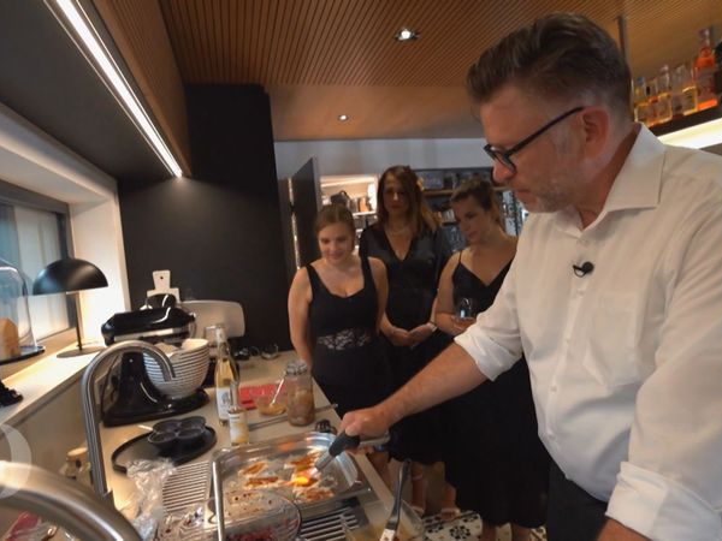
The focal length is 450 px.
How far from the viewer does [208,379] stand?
6.81ft

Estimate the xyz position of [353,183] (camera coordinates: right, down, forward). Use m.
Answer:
(-0.08, -0.89, 4.58)

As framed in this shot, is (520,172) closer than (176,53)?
Yes

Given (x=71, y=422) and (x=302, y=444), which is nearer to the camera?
(x=302, y=444)

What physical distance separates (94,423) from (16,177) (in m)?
1.28

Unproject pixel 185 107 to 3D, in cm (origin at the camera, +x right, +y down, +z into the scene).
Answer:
(-105, -98, 269)

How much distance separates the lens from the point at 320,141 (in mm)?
4707

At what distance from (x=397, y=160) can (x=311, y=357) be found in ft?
11.2

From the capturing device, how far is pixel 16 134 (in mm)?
1325

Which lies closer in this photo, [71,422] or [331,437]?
[331,437]

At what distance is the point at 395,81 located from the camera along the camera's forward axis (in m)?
2.96

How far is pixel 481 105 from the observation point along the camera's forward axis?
0.90 meters

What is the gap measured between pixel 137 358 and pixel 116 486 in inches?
23.9

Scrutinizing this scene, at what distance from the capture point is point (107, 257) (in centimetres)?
252

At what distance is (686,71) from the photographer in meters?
1.72

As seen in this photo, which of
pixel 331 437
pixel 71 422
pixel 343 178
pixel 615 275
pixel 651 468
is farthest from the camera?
pixel 343 178

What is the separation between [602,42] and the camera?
78 cm

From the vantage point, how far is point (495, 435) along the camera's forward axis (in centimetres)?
179

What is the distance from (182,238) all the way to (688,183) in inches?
101

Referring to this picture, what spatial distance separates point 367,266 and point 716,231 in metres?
1.47

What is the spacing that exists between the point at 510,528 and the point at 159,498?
161cm

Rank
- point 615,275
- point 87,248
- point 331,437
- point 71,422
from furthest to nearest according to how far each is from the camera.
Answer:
point 87,248 > point 71,422 > point 331,437 > point 615,275

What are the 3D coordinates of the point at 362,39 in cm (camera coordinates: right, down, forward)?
(1, -119, 229)
